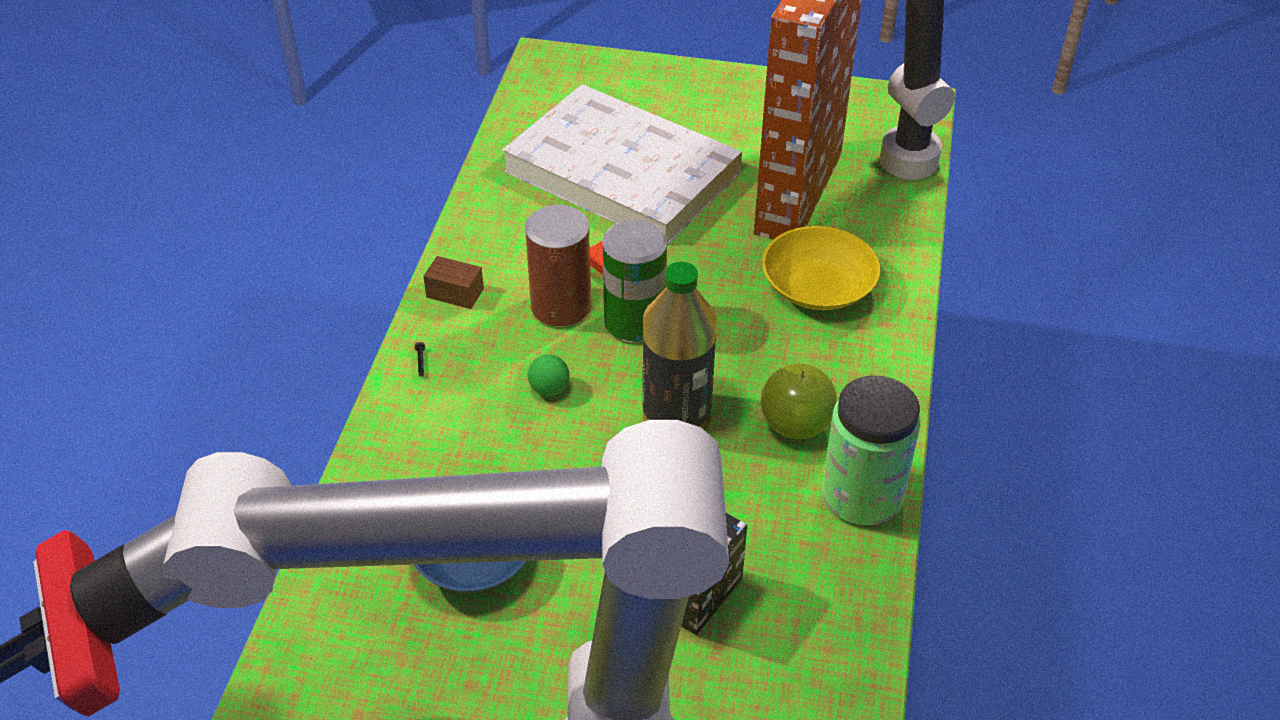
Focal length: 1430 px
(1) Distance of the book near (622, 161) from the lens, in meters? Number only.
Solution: 1.68
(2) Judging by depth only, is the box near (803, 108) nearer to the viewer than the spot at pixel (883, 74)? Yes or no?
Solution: yes
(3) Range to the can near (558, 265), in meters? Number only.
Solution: 1.47
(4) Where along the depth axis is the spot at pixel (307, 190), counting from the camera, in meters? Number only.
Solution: 2.71
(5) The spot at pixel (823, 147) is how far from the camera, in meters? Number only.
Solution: 1.62
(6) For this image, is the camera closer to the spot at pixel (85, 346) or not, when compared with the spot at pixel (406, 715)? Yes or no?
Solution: no
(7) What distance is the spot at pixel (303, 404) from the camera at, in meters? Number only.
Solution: 2.34
